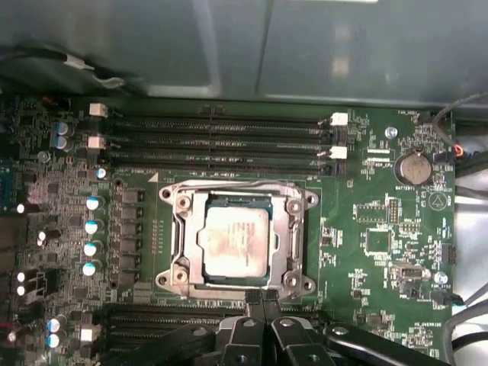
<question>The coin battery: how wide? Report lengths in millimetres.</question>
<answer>About 23 millimeters.</answer>
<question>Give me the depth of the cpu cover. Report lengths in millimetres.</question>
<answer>Around 190 millimeters.</answer>
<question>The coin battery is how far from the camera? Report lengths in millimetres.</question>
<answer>193 millimeters or so.</answer>
